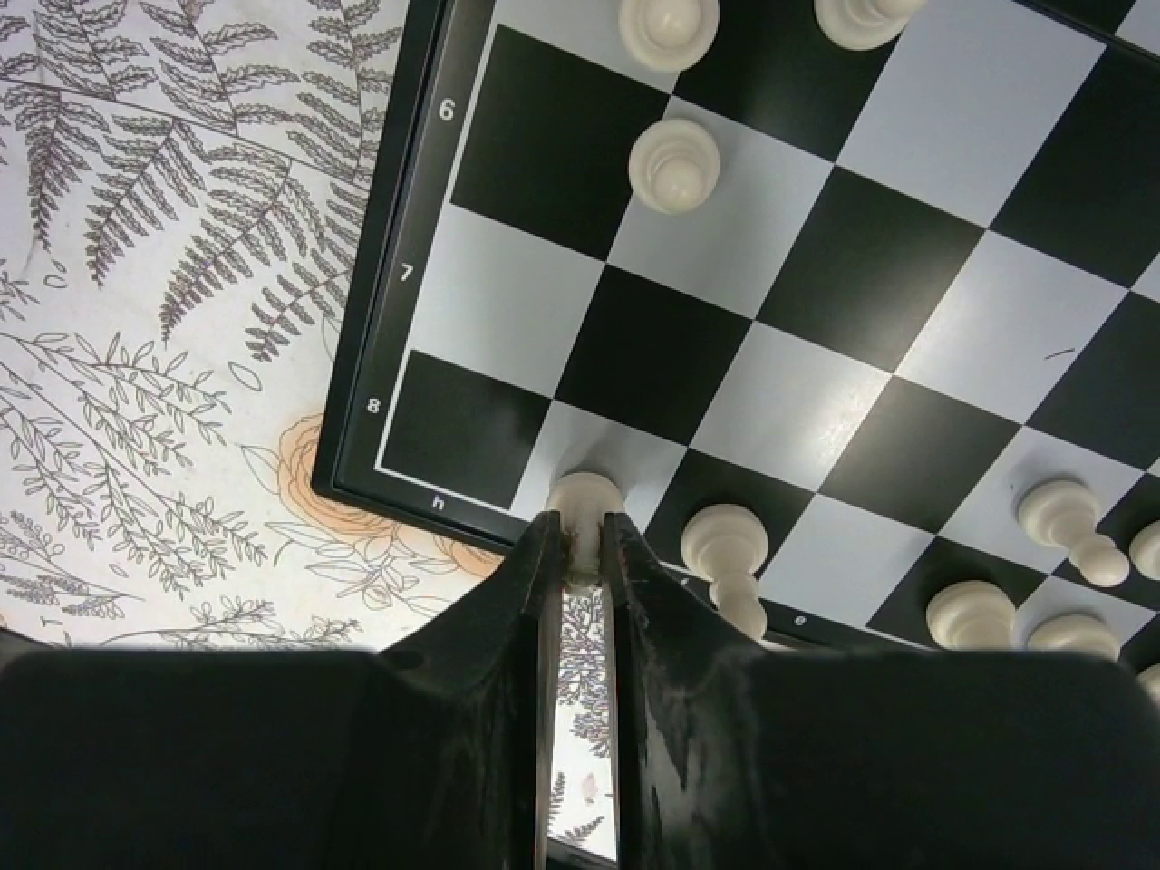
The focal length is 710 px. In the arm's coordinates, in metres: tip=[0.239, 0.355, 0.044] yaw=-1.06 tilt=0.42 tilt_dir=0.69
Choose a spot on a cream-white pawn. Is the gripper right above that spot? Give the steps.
Cream-white pawn: at (860, 26)
Spot straight below the gripper: (578, 535)
Offset right in the picture: about 0.045 m
Offset up in the picture: about 0.093 m
Picture right, in the arm's axes = (cos(yaw), sin(yaw)) = (cos(-1.06), sin(-1.06)) = (0.489, -0.872)
Picture up, in the arm's axes = (-sin(yaw), cos(yaw)) = (0.872, 0.489)
Move = offset right * picture right + offset up * picture up = 0.045 * (0.489, -0.872) + 0.093 * (0.872, 0.489) = (0.103, 0.006) m
New position = tip + move = (0.239, 0.355) + (0.103, 0.006) = (0.342, 0.361) m
Length of the move = sqrt(0.103^2 + 0.006^2) = 0.103 m
Lined up (within 0.02 m)? 0.103 >= 0.02, so no
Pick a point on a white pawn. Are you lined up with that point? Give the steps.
White pawn: at (675, 162)
Spot straight below the gripper: (578, 535)
Offset right in the picture: about 0.017 m
Offset up in the picture: about 0.074 m
Picture right, in the arm's axes = (cos(yaw), sin(yaw)) = (cos(-1.06), sin(-1.06)) = (0.489, -0.872)
Picture up, in the arm's axes = (-sin(yaw), cos(yaw)) = (0.872, 0.489)
Move = offset right * picture right + offset up * picture up = 0.017 * (0.489, -0.872) + 0.074 * (0.872, 0.489) = (0.073, 0.021) m
New position = tip + move = (0.239, 0.355) + (0.073, 0.021) = (0.312, 0.376) m
Length of the move = sqrt(0.073^2 + 0.021^2) = 0.076 m
Lined up (within 0.02 m)? 0.076 >= 0.02, so no
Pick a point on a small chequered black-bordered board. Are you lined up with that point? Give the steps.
Small chequered black-bordered board: at (896, 330)
Spot straight below the gripper: (578, 535)
Offset right in the picture: about 0.063 m
Offset up in the picture: about 0.040 m
Picture right, in the arm's axes = (cos(yaw), sin(yaw)) = (cos(-1.06), sin(-1.06)) = (0.489, -0.872)
Picture up, in the arm's axes = (-sin(yaw), cos(yaw)) = (0.872, 0.489)
Move = offset right * picture right + offset up * picture up = 0.063 * (0.489, -0.872) + 0.040 * (0.872, 0.489) = (0.066, -0.035) m
New position = tip + move = (0.239, 0.355) + (0.066, -0.035) = (0.305, 0.320) m
Length of the move = sqrt(0.066^2 + (-0.035)^2) = 0.075 m
Lined up (within 0.02 m)? 0.075 >= 0.02, so no
